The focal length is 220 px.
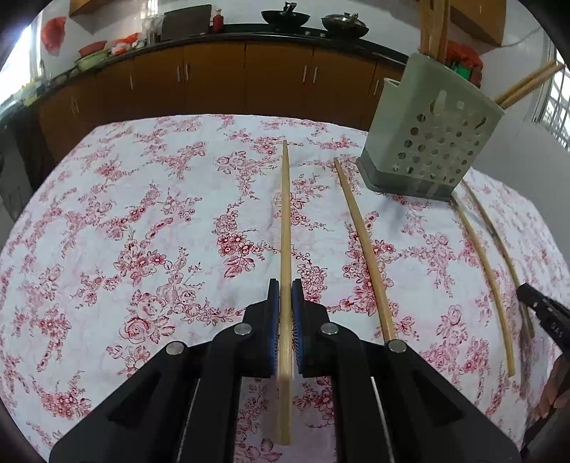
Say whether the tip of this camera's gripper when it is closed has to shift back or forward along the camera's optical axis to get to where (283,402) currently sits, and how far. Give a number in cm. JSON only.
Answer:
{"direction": "back", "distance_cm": 4.1}

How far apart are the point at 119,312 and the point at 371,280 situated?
170 millimetres

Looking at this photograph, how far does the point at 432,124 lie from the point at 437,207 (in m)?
0.105

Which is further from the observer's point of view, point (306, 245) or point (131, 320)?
point (306, 245)

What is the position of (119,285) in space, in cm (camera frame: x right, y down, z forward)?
(-11.1, 3.7, 11.5)

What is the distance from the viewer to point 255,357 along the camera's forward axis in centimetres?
6.3

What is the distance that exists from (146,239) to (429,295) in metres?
0.219

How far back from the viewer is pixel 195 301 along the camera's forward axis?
0.120 m

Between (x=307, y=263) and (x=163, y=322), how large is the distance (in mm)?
101

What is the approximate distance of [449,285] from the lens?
144 mm

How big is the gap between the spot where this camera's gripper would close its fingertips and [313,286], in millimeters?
19

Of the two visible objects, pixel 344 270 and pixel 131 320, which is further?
pixel 344 270

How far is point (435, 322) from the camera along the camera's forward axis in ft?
0.403

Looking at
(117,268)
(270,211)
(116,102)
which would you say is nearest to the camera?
(117,268)

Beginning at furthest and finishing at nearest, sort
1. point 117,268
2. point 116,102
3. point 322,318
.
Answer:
1. point 116,102
2. point 117,268
3. point 322,318

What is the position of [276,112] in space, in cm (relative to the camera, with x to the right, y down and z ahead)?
(-4.7, -73.6, 122.7)

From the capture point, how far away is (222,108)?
118.7cm

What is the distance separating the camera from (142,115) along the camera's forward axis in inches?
45.19

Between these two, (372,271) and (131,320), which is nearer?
(131,320)

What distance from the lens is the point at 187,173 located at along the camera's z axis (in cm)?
19.2

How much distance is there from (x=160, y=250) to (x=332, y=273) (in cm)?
12.0

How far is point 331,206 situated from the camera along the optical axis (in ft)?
0.607

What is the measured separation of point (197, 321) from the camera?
0.368ft

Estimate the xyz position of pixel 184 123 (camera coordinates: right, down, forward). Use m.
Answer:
(-0.143, -0.154, 0.264)

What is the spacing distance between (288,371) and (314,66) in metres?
1.353

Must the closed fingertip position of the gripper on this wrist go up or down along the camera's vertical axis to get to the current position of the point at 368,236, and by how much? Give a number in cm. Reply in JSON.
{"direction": "up", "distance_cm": 3.0}

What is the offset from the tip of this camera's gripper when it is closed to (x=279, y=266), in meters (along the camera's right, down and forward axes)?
(-0.003, -0.012, 0.011)
